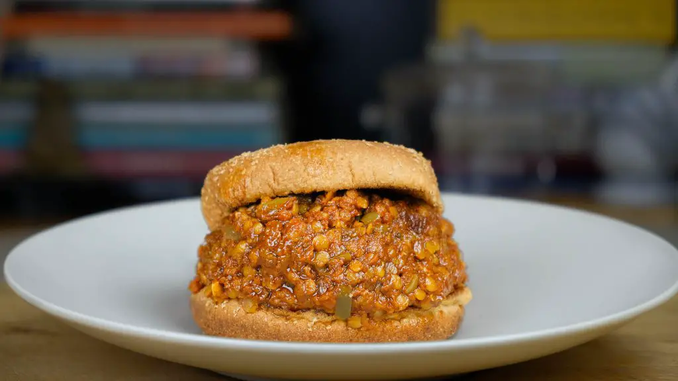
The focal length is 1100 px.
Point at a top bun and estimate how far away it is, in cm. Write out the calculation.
Location: (315, 174)
Edges: (203, 184), (429, 164)
Span in the image = √((429 - 203)² + (184 - 164)²) = 227 px
Real span ≈ 9.0 cm
Depth = focal length × real span / span in the image = 1100 × 9.0 / 227 = 43.6 cm
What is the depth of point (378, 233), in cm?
44.6
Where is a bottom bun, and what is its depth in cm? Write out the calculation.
Location: (327, 324)
Edges: (194, 320), (459, 324)
Span in the image = √((459 - 194)² + (324 - 320)²) = 265 px
Real span ≈ 10.5 cm
Depth = focal length × real span / span in the image = 1100 × 10.5 / 265 = 43.6 cm
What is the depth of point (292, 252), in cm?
43.7
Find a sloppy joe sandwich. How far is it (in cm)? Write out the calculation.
Location: (328, 246)
Edges: (203, 242), (459, 254)
Span in the image = √((459 - 203)² + (254 - 242)²) = 256 px
Real span ≈ 10.3 cm
Depth = focal length × real span / span in the image = 1100 × 10.3 / 256 = 44.3 cm
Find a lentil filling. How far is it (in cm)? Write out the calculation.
Location: (332, 254)
Edges: (199, 256), (459, 253)
Span in the image = √((459 - 199)² + (256 - 253)²) = 260 px
Real span ≈ 10.5 cm
Depth = focal length × real span / span in the image = 1100 × 10.5 / 260 = 44.4 cm
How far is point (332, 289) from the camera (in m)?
0.43
